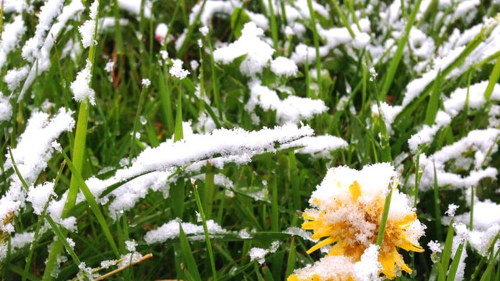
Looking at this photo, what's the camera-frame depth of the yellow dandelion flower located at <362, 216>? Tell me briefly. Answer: Around 10.3 inches.
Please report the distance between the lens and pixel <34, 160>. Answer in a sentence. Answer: It's about 13.1 inches away.
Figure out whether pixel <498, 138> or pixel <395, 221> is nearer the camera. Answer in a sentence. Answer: That would be pixel <395, 221>.
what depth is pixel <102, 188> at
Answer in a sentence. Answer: Its depth is about 12.7 inches.
